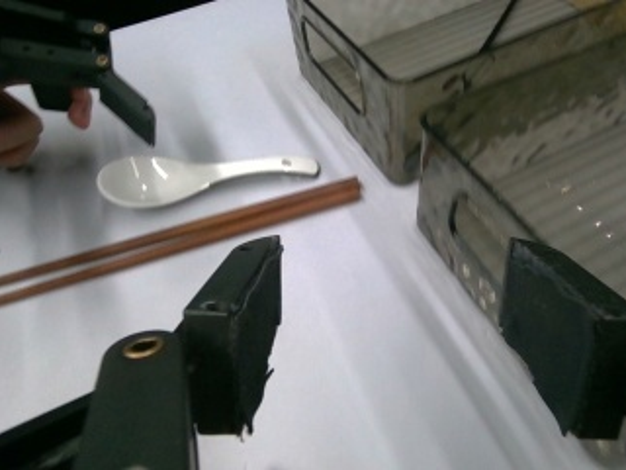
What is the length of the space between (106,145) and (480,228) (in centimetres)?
27.8

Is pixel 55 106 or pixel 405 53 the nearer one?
pixel 55 106

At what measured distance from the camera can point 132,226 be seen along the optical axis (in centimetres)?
27.7

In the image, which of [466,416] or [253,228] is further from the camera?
[253,228]

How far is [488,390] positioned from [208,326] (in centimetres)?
15.9

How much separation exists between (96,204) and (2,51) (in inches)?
3.87

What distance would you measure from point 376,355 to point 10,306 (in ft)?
0.69

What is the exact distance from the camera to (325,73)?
0.29m

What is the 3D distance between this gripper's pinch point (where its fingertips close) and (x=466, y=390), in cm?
11.0

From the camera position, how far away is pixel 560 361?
7.4cm

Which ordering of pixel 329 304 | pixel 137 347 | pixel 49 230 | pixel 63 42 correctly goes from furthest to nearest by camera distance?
pixel 49 230, pixel 63 42, pixel 329 304, pixel 137 347

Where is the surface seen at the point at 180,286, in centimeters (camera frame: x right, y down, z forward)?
(-7.3, 2.9, 24.5)

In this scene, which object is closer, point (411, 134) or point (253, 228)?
point (411, 134)

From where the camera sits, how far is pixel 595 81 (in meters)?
0.22

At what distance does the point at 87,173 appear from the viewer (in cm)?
31.2

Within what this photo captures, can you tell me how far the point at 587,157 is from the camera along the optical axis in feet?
0.82

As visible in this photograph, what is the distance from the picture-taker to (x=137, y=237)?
10.41 inches

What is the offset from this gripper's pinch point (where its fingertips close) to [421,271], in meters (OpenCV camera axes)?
(0.040, 0.011, 0.114)

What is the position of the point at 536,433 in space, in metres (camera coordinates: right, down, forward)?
(0.095, 0.085, 0.172)

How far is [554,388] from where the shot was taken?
0.08 m

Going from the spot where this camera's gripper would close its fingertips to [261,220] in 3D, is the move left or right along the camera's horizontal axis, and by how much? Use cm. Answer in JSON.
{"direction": "left", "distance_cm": 4.9}

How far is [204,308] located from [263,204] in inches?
7.64

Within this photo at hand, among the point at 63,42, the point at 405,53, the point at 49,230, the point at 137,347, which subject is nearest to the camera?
the point at 137,347

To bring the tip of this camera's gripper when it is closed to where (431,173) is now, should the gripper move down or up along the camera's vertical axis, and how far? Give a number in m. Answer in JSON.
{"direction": "up", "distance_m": 0.038}

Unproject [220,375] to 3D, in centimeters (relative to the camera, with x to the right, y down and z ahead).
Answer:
(-1.5, 2.4, 7.3)

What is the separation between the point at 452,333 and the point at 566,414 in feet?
0.44

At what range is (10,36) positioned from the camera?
0.23 m
